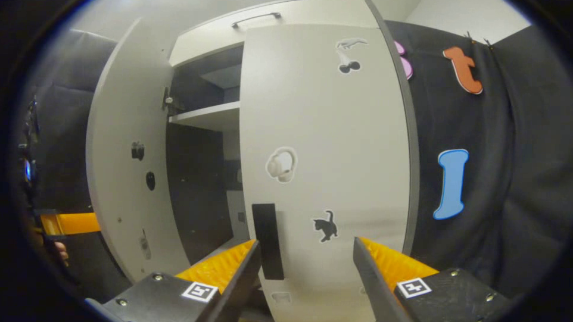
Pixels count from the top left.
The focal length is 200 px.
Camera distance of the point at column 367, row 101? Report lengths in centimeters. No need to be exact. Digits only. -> 26
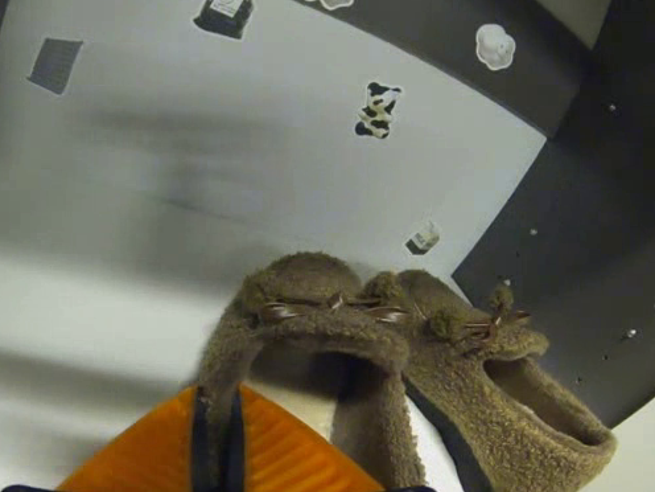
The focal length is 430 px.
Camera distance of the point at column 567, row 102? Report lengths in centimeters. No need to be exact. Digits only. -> 36
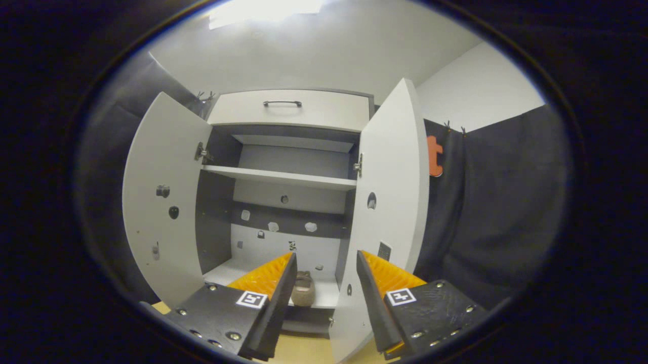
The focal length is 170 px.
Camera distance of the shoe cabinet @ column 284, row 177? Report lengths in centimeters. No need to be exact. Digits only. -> 44
